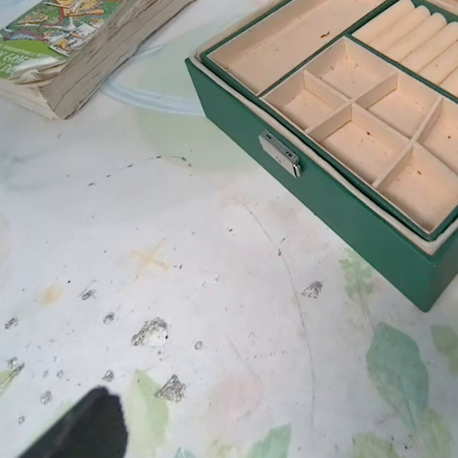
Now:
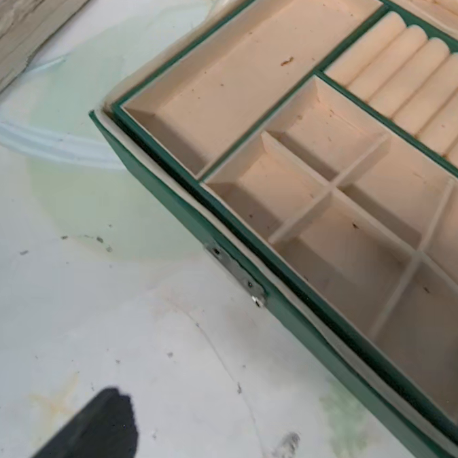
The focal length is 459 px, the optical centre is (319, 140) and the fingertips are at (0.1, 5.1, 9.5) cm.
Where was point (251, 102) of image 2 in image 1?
[297, 56]
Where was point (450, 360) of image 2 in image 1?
[430, 205]
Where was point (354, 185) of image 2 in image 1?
[369, 108]
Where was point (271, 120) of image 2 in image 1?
[311, 62]
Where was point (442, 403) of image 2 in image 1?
[421, 225]
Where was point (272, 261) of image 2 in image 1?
[306, 141]
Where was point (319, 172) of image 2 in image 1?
[343, 95]
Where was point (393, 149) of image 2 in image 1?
[400, 84]
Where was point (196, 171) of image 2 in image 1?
[256, 92]
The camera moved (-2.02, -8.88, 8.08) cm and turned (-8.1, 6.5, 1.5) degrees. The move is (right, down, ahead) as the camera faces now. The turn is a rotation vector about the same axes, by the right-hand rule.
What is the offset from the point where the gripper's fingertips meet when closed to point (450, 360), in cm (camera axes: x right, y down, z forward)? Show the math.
Match in image 1: (430, 205)
Lens distortion: small
With the camera's turn undone = (430, 205) rotated by (8.1, -6.5, -1.5) degrees = (376, 137)
Disparity in y = 137 − 360 = -223 px
Pixels from centre = 137 − 140 = -3 px
Depth = (focal length × move down − pixels from centre × move ahead) ÷ disparity = (459 × (-8.88) − (-3) × 8.08) ÷ (-223) = (-4075.92 − (-24.24)) ÷ (-223) = -4051.68 ÷ (-223) = 18.2 cm
Right of the camera ≈ 5.2 cm
Down from the camera ≈ 8.1 cm
Offset = (right, down, depth) − fingertips = (5.2, 8.1, 18.2) − (0.1, 5.1, 9.5) = (5.1, 3.0, 8.7) cm
Between the fingers? no
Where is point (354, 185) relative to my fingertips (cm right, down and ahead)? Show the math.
Match in image 1: (369, 108)
Lens distortion: small
With the camera's turn undone = (369, 108) rotated by (8.1, -6.5, -1.5) degrees = (315, 41)
Disparity in y = 41 − 185 = -144 px
Pixels from centre = 41 − 140 = -99 px
Depth = (focal length × move down − pixels from centre × move ahead) ÷ disparity = (459 × (-8.88) − (-99) × 8.08) ÷ (-144) = (-4075.92 − (-799.92)) ÷ (-144) = -3276 ÷ (-144) = 22.8 cm
Right of the camera = (x − centre x) × depth ÷ focal length = (354 − 319) × 22.8 ÷ 459 = 1.7 cm
Down from the camera = (y − centre y) × depth ÷ focal length = (185 − 140) × 22.8 ÷ 459 = 2.2 cm
Offset = (right, down, depth) − fingertips = (1.7, 2.2, 22.8) − (0.1, 5.1, 9.5) = (1.6, -2.9, 13.3) cm
Between the fingers? no
